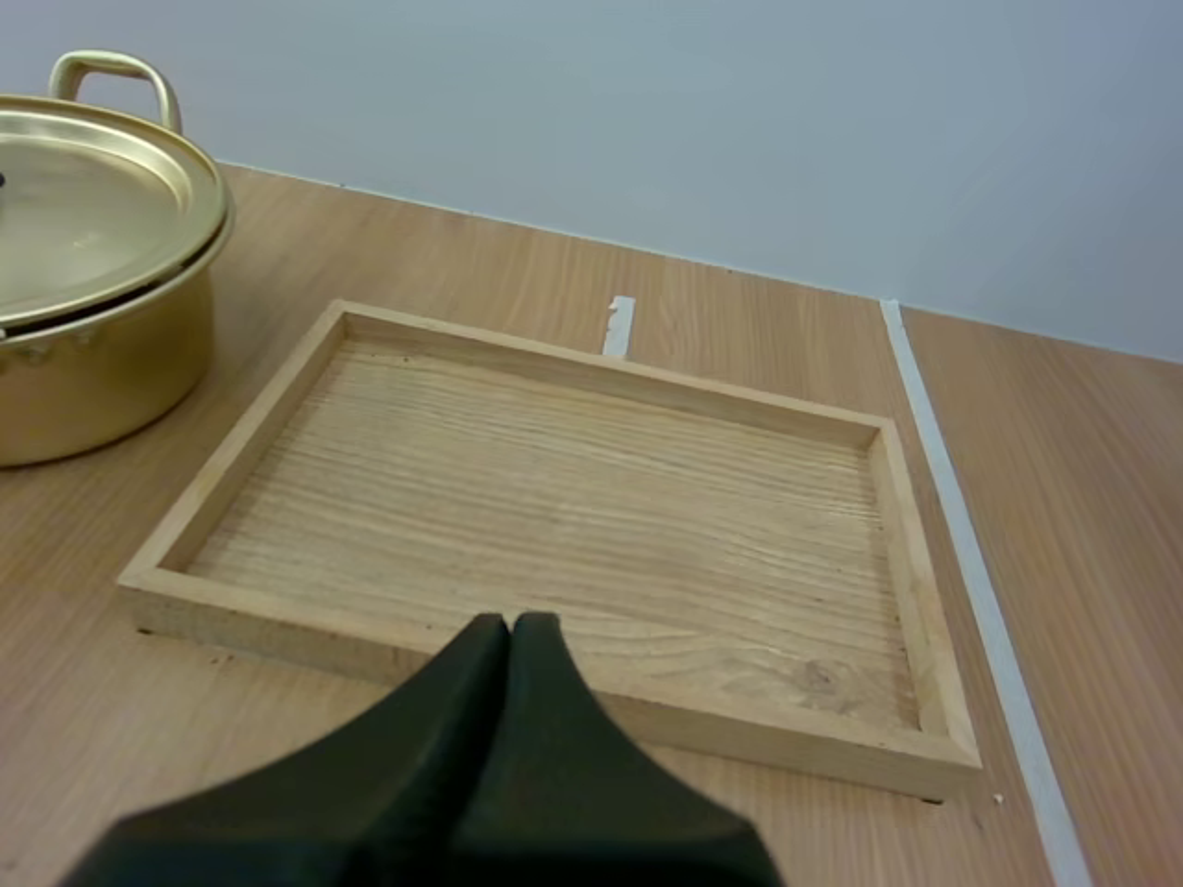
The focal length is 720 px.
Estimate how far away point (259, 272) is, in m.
0.370
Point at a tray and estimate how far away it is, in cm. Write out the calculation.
Location: (426, 475)
Endpoints: (212, 458), (943, 617)
Size in the image = √((943 − 212)² + (617 − 458)²) = 748 px
Real size ≈ 26.1 cm
Distance from the camera = focal length × real size ÷ size in the image = 720 × 26.1 ÷ 748 = 25.1 cm
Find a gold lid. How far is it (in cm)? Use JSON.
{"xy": [113, 198], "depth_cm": 26.7}
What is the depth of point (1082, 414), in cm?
39.3
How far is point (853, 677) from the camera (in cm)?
24.3
